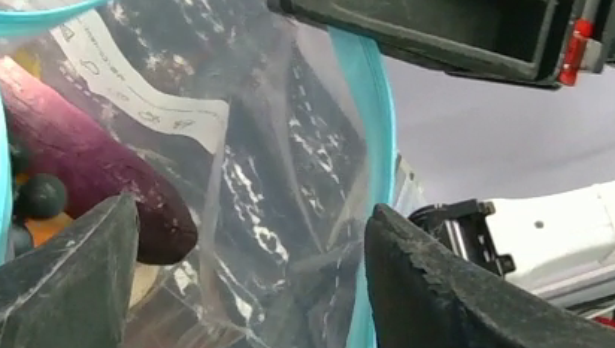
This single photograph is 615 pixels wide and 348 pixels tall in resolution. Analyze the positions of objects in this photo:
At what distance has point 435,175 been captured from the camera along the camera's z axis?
83.5 cm

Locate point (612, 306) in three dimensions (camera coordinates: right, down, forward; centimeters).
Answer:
(35.9, 15.6, 79.9)

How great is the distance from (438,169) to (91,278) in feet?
2.439

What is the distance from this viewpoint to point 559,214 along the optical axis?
510 mm

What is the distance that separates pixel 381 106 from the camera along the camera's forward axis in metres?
0.195

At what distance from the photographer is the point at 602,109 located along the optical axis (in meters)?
0.736

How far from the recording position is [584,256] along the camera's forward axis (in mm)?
505

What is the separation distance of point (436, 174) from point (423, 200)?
3.9cm

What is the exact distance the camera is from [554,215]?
1.672 ft

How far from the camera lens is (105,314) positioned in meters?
0.126

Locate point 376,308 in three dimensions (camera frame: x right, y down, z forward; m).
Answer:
(0.014, 0.028, 0.141)

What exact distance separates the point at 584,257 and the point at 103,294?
0.456 metres

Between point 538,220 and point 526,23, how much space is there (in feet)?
1.115

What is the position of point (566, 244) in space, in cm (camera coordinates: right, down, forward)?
(19.2, 5.2, 50.2)

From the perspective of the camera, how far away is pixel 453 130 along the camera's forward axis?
0.800 meters

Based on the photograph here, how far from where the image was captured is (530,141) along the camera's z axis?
0.777 m
